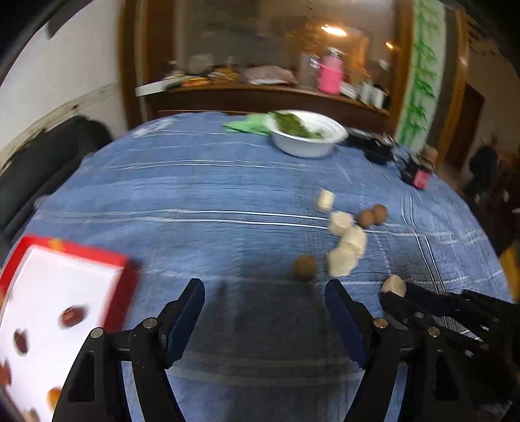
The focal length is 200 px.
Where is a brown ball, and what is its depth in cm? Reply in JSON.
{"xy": [305, 267], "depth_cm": 15.9}
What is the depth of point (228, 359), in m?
0.118
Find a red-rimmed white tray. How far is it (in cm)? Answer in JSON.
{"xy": [107, 277], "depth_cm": 14.9}
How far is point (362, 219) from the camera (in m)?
0.211
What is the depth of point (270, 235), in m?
0.202
